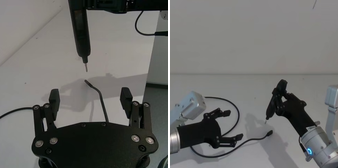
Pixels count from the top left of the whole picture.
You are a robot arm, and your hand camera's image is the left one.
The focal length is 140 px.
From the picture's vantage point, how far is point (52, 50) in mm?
514

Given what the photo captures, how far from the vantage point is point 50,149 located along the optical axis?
100 millimetres

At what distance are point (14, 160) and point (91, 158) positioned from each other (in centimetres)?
24.7

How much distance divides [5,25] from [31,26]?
0.127 metres

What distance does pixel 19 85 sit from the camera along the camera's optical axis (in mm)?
415

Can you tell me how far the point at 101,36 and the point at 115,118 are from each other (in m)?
0.347

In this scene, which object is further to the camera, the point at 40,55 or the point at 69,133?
the point at 40,55

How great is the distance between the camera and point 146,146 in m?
0.097

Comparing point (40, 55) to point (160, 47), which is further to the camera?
point (160, 47)

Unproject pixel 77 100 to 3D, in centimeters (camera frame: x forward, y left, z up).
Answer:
(34.6, 1.5, -4.1)

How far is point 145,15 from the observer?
59.8cm

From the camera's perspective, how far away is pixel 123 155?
0.092 metres

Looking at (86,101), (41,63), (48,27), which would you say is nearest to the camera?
(86,101)

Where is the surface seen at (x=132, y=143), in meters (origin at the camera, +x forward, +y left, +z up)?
(0.099, -0.035, -0.044)

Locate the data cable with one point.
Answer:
(101, 101)

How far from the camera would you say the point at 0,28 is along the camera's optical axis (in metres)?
0.480

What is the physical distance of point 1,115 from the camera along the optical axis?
0.345 meters

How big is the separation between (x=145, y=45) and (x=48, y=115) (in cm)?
42.4
